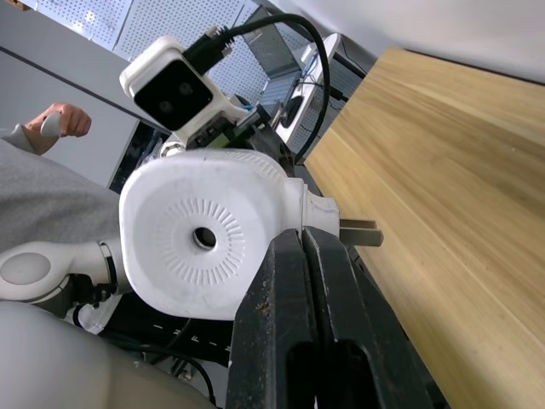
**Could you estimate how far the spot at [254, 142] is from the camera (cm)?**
20.8

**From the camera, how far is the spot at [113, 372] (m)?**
0.300

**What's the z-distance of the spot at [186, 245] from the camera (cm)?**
12.4

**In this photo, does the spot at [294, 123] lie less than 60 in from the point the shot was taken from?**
yep

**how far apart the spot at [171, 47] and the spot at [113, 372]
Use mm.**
284

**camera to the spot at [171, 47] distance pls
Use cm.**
18.5

